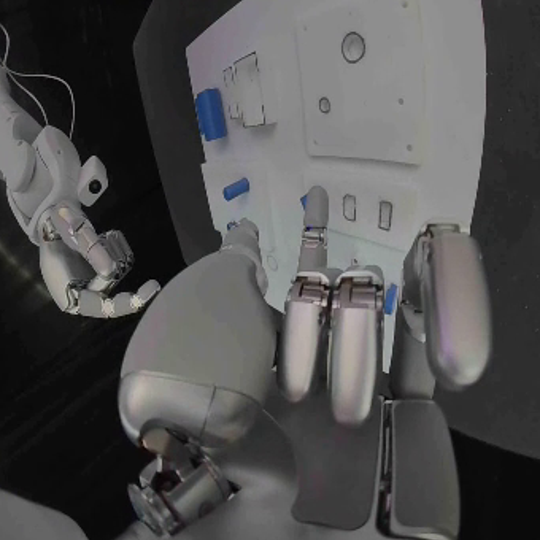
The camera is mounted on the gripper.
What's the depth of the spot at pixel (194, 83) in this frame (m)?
approximately 0.279 meters
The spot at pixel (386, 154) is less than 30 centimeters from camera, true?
yes
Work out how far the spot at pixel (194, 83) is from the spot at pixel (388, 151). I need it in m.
approximately 0.297 meters
